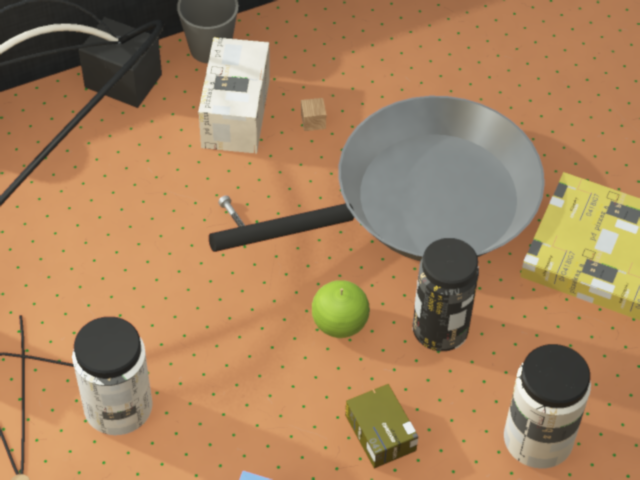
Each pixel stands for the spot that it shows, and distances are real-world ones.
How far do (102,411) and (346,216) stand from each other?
368mm

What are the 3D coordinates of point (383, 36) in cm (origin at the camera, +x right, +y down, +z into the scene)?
(8.1, -26.1, 201.3)

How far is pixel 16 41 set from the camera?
174.6 cm

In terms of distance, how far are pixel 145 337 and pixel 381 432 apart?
0.293 meters

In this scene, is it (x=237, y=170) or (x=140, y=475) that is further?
(x=237, y=170)

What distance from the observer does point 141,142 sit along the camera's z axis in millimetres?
1906

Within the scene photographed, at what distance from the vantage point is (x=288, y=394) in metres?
1.706

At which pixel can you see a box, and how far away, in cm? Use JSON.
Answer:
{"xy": [234, 95], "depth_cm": 186.1}

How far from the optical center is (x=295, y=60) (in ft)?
6.517

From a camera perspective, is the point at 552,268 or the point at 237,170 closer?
the point at 552,268

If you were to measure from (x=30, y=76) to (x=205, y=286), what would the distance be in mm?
398

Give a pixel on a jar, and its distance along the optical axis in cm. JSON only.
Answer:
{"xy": [547, 406], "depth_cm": 155.4}

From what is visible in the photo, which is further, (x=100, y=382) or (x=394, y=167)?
(x=394, y=167)

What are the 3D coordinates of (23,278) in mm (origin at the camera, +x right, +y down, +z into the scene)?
(-337, 44, 1788)

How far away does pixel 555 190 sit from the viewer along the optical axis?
183.4 cm

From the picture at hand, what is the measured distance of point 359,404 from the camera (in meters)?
1.661

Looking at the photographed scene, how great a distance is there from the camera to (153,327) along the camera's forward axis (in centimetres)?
175.3

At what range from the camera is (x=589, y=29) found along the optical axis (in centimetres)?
202.5

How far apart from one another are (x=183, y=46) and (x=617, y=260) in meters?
0.617
